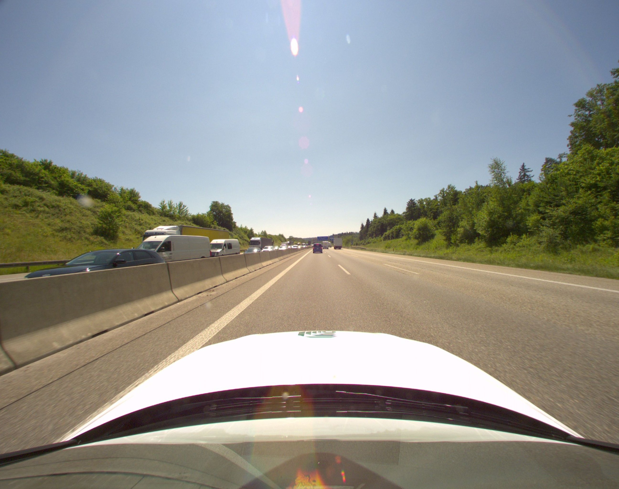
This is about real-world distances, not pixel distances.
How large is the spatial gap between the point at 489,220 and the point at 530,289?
18.8 meters

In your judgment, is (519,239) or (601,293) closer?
(601,293)

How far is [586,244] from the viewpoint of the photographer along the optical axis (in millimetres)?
14421

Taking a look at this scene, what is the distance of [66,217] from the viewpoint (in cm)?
2875

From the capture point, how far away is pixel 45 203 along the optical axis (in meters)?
28.7

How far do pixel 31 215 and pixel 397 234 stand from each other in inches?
2827

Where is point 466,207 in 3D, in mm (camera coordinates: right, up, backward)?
(18165, 4151, -27596)

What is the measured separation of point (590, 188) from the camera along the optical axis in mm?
16324

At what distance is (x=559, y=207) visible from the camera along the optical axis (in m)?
16.2

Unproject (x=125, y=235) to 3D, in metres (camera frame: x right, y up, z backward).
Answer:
(-29.04, 1.22, -35.60)

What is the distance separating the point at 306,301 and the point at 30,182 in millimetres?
45426

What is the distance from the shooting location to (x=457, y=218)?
30.4 meters

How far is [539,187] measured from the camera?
62.7ft

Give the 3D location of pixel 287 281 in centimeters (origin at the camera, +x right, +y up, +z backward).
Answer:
(-110, -160, -969)

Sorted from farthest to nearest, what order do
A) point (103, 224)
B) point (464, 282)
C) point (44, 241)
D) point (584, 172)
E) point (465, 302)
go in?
point (103, 224)
point (44, 241)
point (584, 172)
point (464, 282)
point (465, 302)

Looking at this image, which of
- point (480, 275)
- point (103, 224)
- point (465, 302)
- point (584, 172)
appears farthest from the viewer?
point (103, 224)

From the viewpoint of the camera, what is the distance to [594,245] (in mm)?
13971

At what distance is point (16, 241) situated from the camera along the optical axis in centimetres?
2106

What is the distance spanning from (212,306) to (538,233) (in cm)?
2505

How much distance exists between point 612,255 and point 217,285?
2051 centimetres

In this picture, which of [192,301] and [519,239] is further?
[519,239]

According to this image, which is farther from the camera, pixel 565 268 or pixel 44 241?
pixel 44 241

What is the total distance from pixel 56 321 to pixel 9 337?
0.57m
